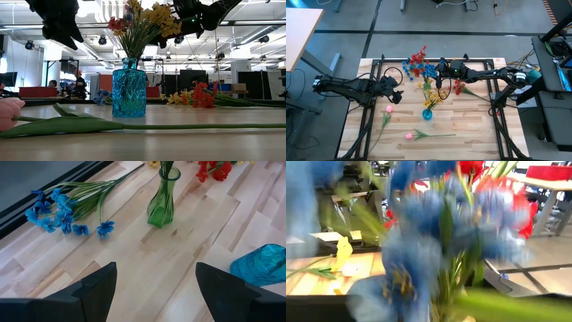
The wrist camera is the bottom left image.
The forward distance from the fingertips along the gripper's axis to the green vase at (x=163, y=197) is 20.0 cm.
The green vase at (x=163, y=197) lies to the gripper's right.
